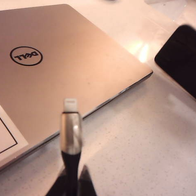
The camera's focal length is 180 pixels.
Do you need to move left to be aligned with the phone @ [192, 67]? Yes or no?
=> no
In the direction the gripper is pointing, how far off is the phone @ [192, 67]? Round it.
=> 23 cm
